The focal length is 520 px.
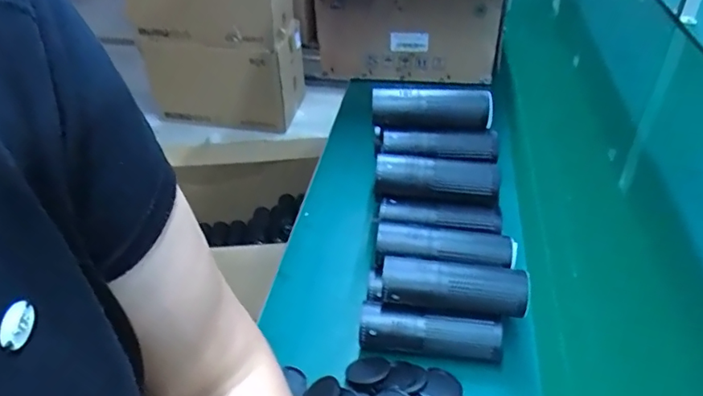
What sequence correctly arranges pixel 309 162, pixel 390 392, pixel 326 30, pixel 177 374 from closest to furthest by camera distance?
pixel 177 374 → pixel 390 392 → pixel 326 30 → pixel 309 162

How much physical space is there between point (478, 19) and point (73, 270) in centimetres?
100.6

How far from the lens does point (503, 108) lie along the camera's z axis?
1.126 metres

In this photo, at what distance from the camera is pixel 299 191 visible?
1.592 metres

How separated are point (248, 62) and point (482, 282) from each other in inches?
75.23

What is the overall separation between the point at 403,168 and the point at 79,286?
523 millimetres

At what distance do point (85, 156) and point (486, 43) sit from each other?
1.007 metres

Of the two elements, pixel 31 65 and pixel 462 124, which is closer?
pixel 31 65

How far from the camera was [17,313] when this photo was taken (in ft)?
0.573

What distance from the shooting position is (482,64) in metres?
1.137

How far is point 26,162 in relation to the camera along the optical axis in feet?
0.610

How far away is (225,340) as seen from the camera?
0.303 meters

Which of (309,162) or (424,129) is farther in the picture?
(309,162)

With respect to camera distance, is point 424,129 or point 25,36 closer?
point 25,36

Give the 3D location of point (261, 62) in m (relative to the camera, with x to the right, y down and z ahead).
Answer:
(-0.379, -0.572, 2.212)

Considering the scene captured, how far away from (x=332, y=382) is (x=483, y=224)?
10.91 inches

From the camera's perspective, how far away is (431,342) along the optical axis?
605 millimetres

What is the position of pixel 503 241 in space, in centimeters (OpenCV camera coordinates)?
(18.4, 5.3, 63.6)

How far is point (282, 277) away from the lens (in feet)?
2.408

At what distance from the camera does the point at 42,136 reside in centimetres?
19.1

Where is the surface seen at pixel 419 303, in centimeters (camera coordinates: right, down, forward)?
(8.0, 12.4, 61.4)

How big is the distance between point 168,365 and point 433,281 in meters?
0.360

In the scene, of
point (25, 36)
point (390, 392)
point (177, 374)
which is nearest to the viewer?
point (25, 36)
